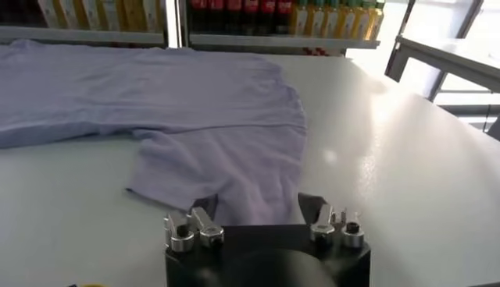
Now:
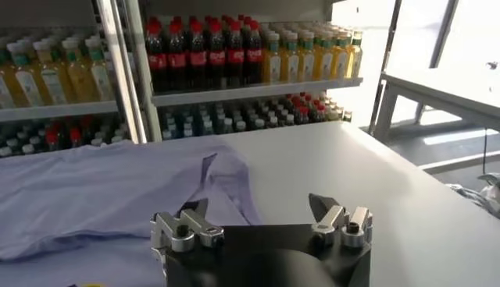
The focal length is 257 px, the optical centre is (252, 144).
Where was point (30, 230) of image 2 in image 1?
[138, 77]
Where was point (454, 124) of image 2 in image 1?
[466, 108]
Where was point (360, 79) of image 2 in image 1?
[377, 43]
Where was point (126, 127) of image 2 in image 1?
hidden
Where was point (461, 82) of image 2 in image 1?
[467, 48]
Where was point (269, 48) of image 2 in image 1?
[299, 2]
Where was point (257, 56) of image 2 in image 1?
[286, 8]
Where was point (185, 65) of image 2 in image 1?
[222, 8]
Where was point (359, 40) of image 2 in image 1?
[382, 4]
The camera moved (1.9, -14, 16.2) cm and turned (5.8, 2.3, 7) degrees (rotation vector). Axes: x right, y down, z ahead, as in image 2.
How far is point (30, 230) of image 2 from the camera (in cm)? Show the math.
Match in image 1: (138, 77)
Lens distortion: small
Without the rotation = (138, 77) rotated by (-5.8, -2.3, -7) degrees = (122, 118)
Parallax in y = 118 - 230 = -112 px
Pixels from centre = 118 - 144 = -26 px
Depth = (focal length · move down - pixels from centre · move ahead) / parallax = (257 · (-14) - (-26) · 16.2) / (-112) = (-3598 - (-421.2)) / (-112) = -3176.8 / (-112) = 28.4 cm
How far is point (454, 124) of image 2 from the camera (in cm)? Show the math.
Match in image 1: (466, 108)
Lens distortion: small
Without the rotation = (466, 108) rotated by (-5.8, -2.3, -7) degrees = (442, 111)
Parallax in y = 111 - 124 = -13 px
Pixels from centre = 111 - 144 = -33 px
Depth = (focal length · move down - pixels from centre · move ahead) / parallax = (257 · (-14) - (-33) · 16.2) / (-13) = (-3598 - (-534.6)) / (-13) = -3063.4 / (-13) = 235.6 cm
